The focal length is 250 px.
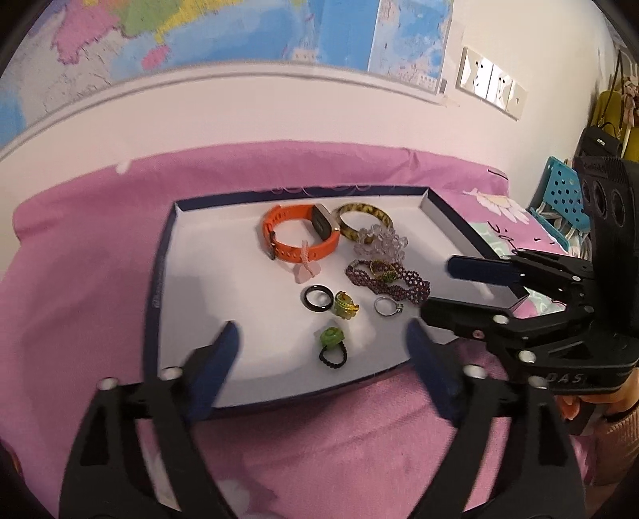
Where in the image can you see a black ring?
(316, 298)

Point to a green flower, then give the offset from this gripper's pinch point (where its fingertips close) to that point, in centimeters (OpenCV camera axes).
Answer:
(330,343), offset (0.6, 1.6, 1.2)

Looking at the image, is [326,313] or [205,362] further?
[326,313]

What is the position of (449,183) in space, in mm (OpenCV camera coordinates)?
(238, -139, 395)

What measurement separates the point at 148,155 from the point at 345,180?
27.1cm

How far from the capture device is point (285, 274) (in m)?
0.184

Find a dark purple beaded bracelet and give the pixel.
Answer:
(395, 291)

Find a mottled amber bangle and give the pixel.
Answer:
(364, 220)

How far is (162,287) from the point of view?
0.451 feet

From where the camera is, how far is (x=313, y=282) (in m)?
0.181

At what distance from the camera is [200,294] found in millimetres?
159

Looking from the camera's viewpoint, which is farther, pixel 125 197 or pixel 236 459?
pixel 125 197

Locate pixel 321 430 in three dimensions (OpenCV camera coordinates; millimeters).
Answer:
(0, 92, 108)

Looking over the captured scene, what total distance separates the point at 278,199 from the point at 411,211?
0.158 m

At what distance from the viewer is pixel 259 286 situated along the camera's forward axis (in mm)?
173

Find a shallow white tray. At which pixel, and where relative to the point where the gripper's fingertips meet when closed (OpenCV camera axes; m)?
(192, 288), offset (-0.094, -0.014, 0.031)

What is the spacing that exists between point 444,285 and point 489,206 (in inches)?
10.32

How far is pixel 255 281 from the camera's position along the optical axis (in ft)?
0.576

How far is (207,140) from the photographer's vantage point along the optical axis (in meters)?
0.257

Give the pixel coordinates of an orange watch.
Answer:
[298,236]

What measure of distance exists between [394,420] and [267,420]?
72mm

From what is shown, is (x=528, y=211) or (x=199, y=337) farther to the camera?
(x=528, y=211)

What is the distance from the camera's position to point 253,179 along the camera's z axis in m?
0.288
